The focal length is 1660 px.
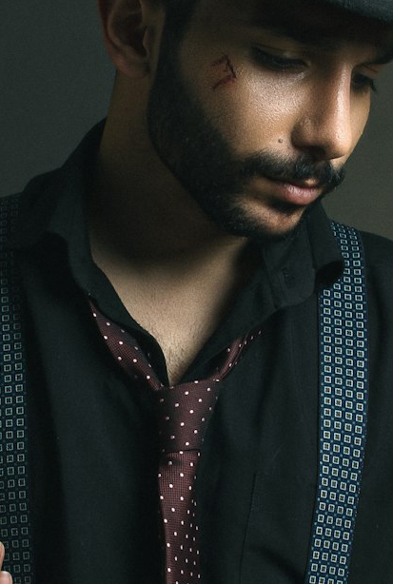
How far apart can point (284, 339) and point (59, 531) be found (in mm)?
310

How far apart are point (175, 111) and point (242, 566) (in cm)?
47

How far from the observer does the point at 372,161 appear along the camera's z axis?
2880mm

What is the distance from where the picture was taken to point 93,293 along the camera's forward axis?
1.73m

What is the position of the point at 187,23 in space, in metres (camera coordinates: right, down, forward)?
(-0.01, -0.27, 1.71)

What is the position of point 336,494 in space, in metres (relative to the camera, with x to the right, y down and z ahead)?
(0.14, 0.21, 1.68)

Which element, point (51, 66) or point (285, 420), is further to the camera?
point (51, 66)

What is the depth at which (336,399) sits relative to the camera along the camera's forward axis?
5.65ft

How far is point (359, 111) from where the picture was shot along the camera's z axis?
1.71 m

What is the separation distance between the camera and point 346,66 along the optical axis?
5.46ft

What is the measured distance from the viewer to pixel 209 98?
5.50 ft

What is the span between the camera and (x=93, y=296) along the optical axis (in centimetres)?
173

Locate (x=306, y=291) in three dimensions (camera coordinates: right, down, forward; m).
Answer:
(0.12, 0.00, 1.74)

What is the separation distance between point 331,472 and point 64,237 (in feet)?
1.22

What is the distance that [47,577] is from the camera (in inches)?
66.0

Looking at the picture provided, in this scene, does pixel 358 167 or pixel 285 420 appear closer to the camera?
pixel 285 420

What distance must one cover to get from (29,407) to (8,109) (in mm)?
1236

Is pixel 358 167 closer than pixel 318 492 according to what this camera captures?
No

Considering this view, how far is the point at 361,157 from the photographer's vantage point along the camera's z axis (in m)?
2.88

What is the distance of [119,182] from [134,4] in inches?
7.5

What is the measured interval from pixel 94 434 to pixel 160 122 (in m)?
0.33
